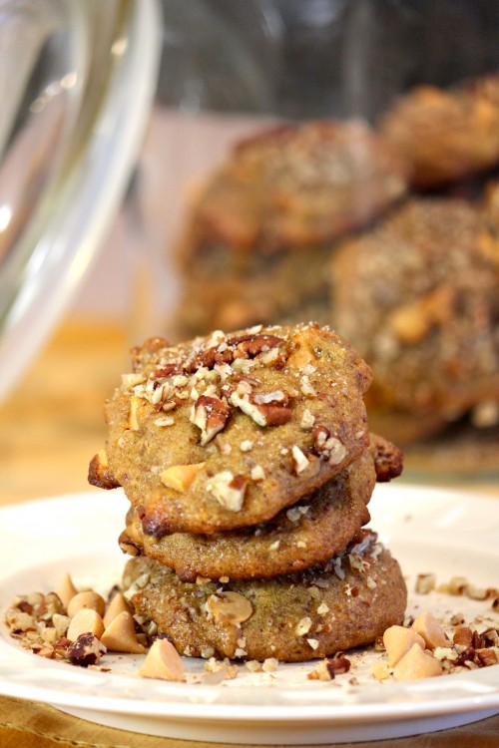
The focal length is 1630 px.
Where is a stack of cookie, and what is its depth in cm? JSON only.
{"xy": [253, 494], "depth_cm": 34.4}
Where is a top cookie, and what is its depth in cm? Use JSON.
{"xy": [233, 425], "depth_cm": 35.9}
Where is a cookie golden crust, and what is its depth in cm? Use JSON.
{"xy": [276, 606], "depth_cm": 36.8}
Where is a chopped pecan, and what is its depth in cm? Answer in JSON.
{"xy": [263, 407], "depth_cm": 35.6}
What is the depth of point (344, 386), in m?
0.36
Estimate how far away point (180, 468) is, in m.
0.35
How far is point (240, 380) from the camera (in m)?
0.37
